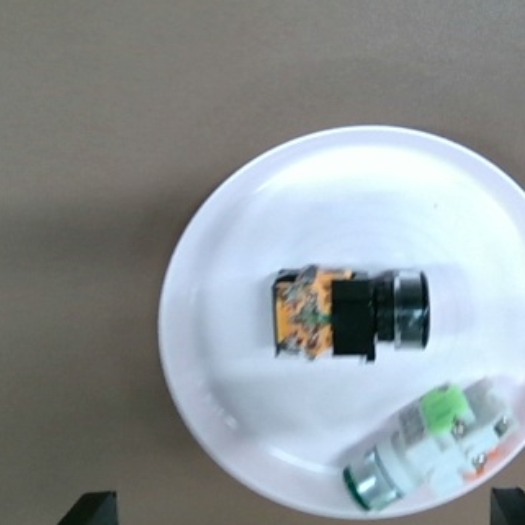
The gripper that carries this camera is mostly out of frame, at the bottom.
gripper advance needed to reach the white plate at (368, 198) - 5.1 inches
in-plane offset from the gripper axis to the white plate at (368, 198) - 0.9 inches right, then 3.1 inches up
